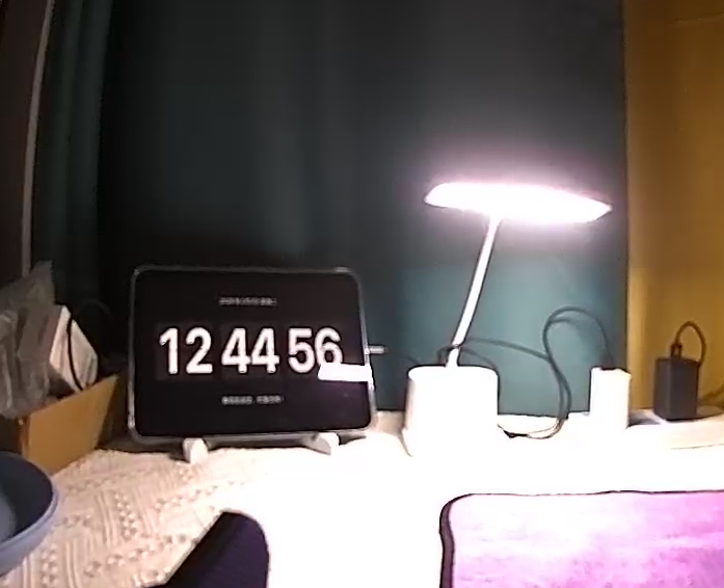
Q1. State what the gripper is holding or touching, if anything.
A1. Nothing that can be seen

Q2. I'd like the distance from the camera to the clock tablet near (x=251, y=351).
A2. It's roughly 0.647 metres from the lens.

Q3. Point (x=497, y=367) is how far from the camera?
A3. 0.692 metres.

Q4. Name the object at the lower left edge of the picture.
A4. A blue bowl

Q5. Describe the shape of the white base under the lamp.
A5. The lamp's base is roughly cylindrical.

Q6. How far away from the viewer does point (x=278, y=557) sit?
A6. That's 0.405 metres.

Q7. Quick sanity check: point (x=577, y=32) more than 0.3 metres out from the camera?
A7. yes

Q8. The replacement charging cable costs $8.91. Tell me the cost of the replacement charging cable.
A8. The replacement charging cable costs $8.91.

